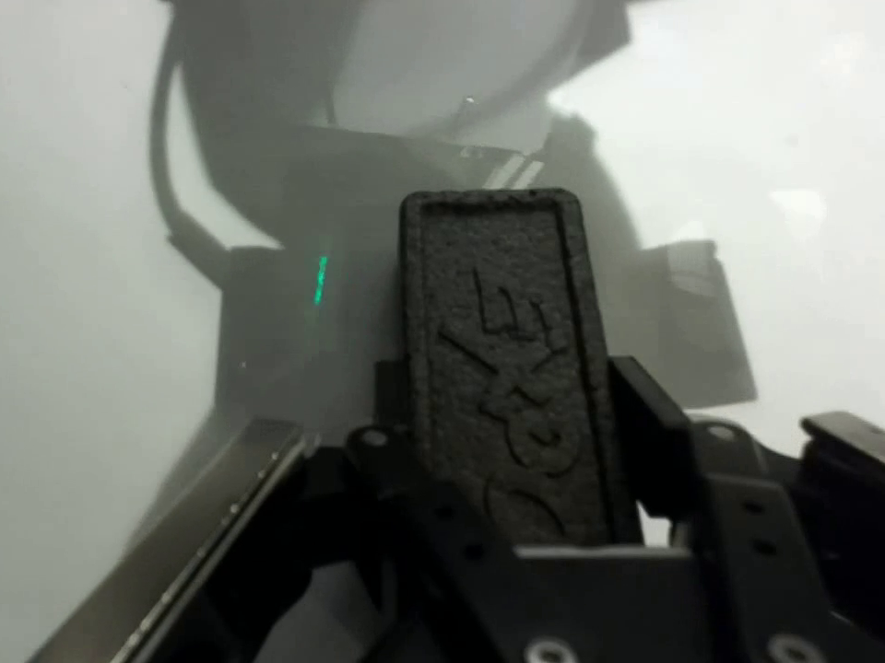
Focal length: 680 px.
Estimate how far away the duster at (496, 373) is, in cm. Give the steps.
Real span ≈ 4.3 cm
Endpoints: (410, 389), (605, 353)
Span in the image = √((605 − 410)² + (389 − 353)²) = 198 px
Distance from the camera = focal length × real span ÷ span in the image = 680 × 4.3 ÷ 198 = 14.8 cm
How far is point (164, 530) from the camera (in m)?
0.097
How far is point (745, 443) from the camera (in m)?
0.123
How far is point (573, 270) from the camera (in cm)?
15.3
